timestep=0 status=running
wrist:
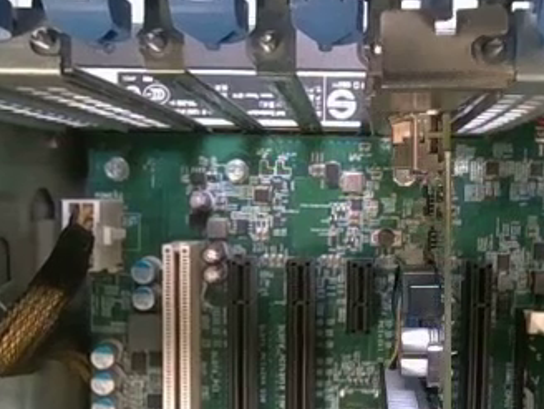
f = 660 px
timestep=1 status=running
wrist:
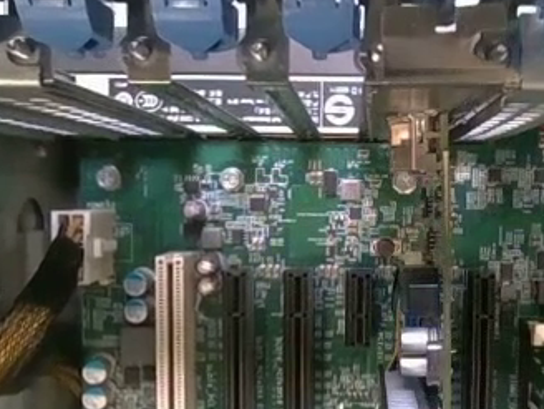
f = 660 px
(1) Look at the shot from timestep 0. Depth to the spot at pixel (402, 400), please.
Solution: approximately 0.140 m
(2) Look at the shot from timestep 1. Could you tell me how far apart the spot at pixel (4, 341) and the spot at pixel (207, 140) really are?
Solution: approximately 0.094 m
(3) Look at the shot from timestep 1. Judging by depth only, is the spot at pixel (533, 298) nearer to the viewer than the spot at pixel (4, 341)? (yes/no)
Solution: no
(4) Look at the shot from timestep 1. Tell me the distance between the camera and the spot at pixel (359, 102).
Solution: approximately 0.144 m
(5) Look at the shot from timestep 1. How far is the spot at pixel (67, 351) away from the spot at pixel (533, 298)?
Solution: approximately 0.159 m
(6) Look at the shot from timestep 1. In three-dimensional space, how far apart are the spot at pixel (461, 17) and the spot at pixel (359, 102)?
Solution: approximately 0.038 m
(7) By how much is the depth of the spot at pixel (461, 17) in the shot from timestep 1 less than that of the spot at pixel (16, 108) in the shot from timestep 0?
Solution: 0.060 m
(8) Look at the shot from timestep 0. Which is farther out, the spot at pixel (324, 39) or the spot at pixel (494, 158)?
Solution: the spot at pixel (494, 158)
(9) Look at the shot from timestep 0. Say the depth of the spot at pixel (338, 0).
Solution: approximately 0.106 m
